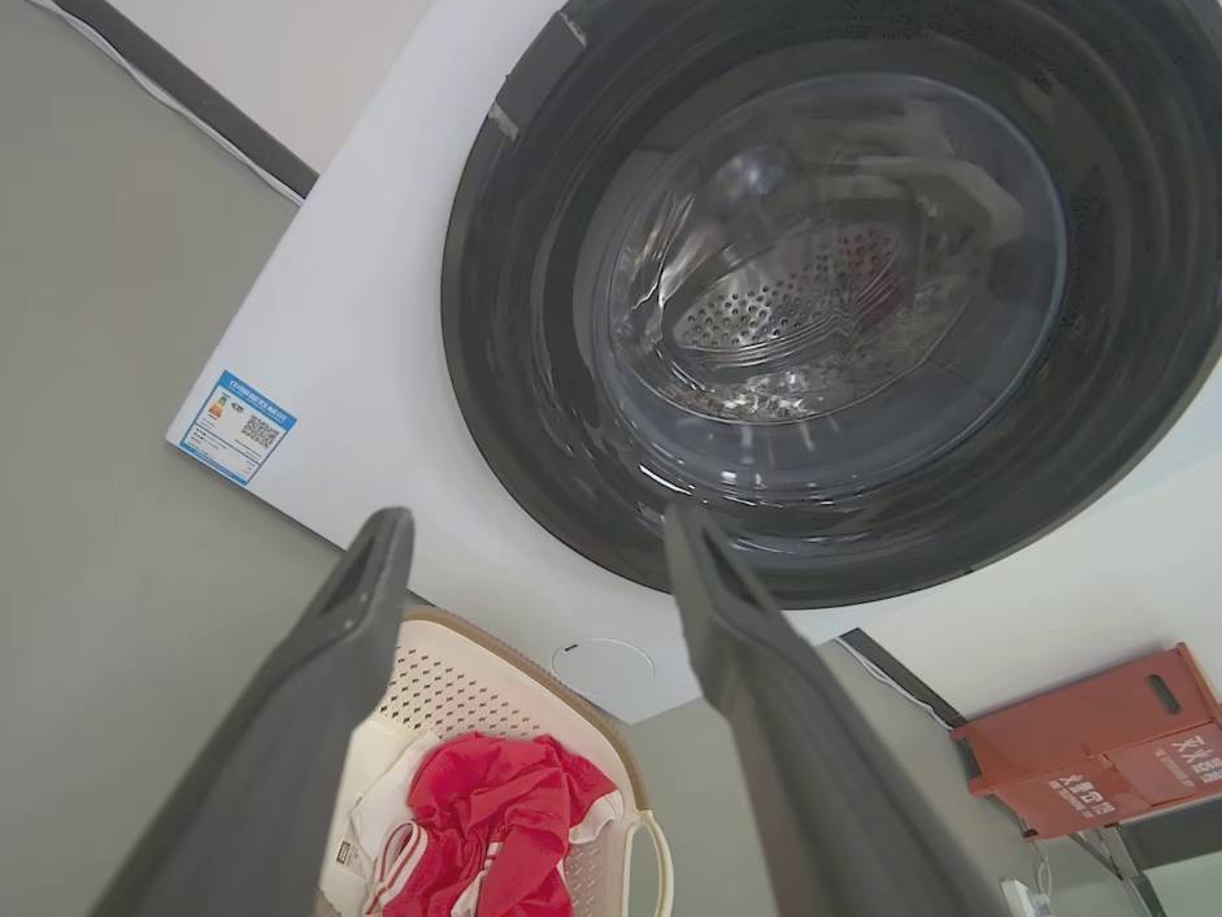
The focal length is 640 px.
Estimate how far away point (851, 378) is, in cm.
49.2
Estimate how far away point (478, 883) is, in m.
0.479
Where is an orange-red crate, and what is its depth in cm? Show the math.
Location: (1108, 742)
Edge pixels: (1084, 678), (1131, 818)
Span in the image = √((1131 - 1084)² + (818 - 678)²) = 148 px
True span ≈ 28.8 cm
Distance from the camera = focal length × true span / span in the image = 640 × 28.8 / 148 = 124.5 cm
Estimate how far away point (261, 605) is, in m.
0.572
